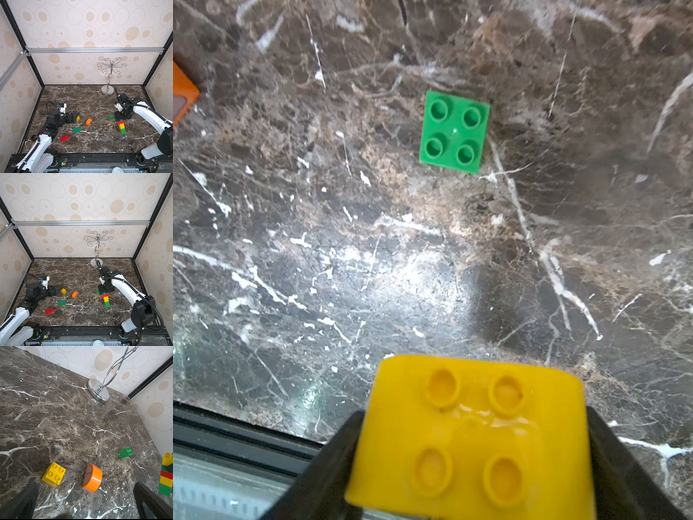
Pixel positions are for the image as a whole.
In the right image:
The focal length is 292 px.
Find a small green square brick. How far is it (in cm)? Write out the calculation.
Position in the image: (454, 131)
Edges: (422, 126), (485, 139)
Span in pixels = √((485 - 422)² + (139 - 126)²) = 64 px
Physical span ≈ 3.2 cm
Depth = focal length × physical span / span in pixels = 292 × 3.2 / 64 = 14.6 cm
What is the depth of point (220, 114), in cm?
18.6
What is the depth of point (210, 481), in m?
0.298
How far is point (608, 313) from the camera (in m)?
0.215
